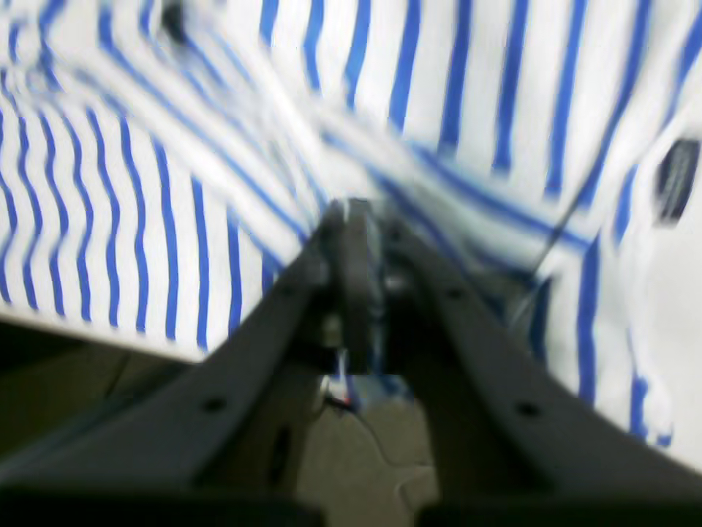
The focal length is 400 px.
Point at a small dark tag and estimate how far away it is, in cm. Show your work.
Pixel: (678, 179)
Endpoints: (664, 225), (683, 138)
Span in pixels = √((683 − 664)² + (225 − 138)²) = 89 px
Real span ≈ 3.0 cm
Distance from the camera = focal length × real span ÷ span in pixels = 400 × 3.0 ÷ 89 = 13.5 cm
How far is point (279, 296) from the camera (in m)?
0.08
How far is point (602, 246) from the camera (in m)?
0.14
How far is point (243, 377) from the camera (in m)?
0.06
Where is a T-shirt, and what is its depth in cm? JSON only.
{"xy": [119, 197], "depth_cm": 19.0}
